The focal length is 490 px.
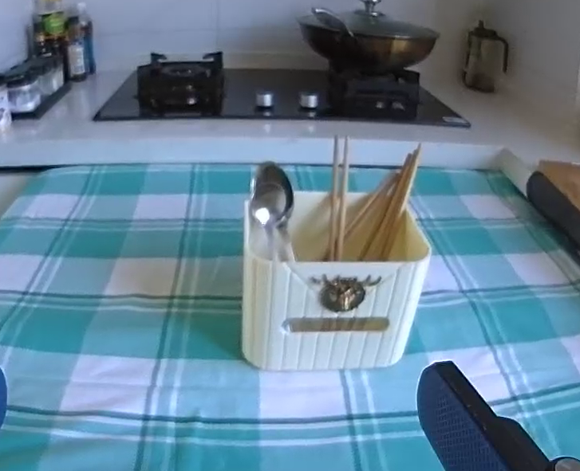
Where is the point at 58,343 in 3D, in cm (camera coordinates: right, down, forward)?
(-23.2, 11.3, 45.4)

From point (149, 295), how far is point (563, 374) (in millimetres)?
472

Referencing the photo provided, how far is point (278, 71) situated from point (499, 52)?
2.013ft

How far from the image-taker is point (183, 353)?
466 millimetres

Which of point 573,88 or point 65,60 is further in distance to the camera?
point 65,60

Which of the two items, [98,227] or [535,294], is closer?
[535,294]

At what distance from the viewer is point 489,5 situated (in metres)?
1.248

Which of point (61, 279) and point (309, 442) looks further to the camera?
point (61, 279)

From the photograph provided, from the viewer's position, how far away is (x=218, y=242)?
2.117ft

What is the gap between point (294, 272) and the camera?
399 millimetres

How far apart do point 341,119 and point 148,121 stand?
367 millimetres

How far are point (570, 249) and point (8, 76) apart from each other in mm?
1047

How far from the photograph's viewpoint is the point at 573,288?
592mm

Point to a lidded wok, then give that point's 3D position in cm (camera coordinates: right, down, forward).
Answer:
(368, 35), at (16.7, -39.3, 91.7)

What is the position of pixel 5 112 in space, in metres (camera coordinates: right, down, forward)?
(-0.540, -0.239, 0.812)

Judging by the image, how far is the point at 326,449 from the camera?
384 millimetres

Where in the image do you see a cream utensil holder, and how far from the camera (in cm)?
[336, 302], 41.4 cm

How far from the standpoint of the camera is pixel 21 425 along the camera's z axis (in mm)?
360

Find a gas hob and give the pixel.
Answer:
[281,91]

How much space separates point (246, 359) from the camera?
1.535 ft
